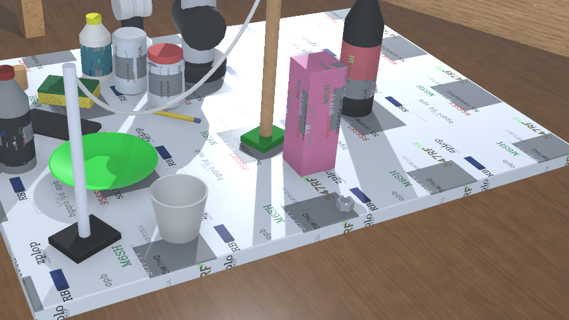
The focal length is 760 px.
What's the depth to the bottle @ [96, 49] (m)? Answer in a sentence. -> The distance between the lens and the bottle @ [96, 49] is 1.51 metres.
Looking at this photo, is the pen @ [178, 116] or the box @ [313, 112] farther from where the picture was taken? Answer in a sentence. -> Between the pen @ [178, 116] and the box @ [313, 112], the more distant from the lens is the pen.
Find the distance between the plate @ [107, 160] and the camera. Give it in m. Answer in a sentence. -> Along the camera's viewing axis, the plate @ [107, 160] is 1.31 metres out.
How far from the camera would you say point [110, 211] is (m)? Answer in a sentence. -> Looking through the camera, point [110, 211] is about 1.20 metres away.
Depth estimate for point [17, 166], please. Give it in m. Answer in a sentence. -> The estimated depth of point [17, 166] from the camera is 1.26 metres.
